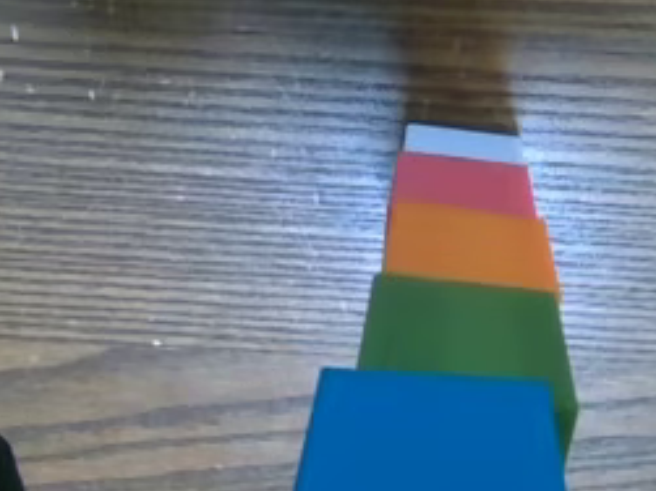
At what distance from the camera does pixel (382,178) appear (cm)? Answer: 19.7 cm, roughly.
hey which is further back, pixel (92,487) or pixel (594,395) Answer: It's pixel (92,487).
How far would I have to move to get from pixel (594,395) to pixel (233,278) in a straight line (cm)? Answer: My estimate is 9.7 cm.
